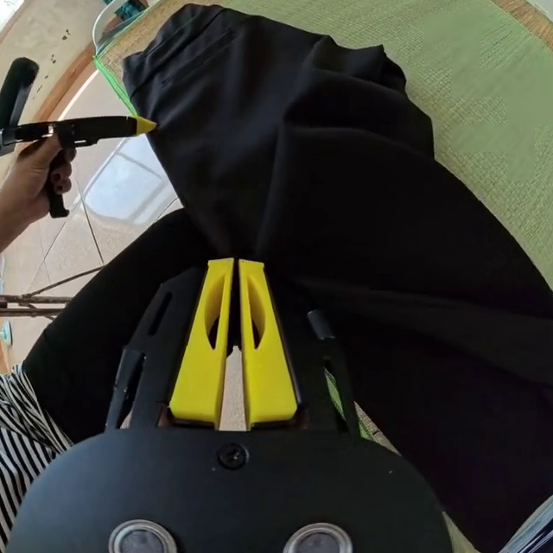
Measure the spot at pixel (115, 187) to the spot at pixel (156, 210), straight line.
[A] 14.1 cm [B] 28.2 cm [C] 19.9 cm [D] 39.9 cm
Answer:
[D] 39.9 cm
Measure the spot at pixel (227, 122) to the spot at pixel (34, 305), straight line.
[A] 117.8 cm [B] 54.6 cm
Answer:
[A] 117.8 cm
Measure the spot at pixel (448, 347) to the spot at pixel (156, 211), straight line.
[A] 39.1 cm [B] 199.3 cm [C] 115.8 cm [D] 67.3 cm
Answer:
[C] 115.8 cm
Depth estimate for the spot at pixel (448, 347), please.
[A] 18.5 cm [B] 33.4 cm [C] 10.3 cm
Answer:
[A] 18.5 cm
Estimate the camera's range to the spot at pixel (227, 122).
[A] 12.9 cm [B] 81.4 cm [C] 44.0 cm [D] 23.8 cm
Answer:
[D] 23.8 cm
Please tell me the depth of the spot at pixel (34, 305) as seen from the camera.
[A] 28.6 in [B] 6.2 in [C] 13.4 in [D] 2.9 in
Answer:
[A] 28.6 in
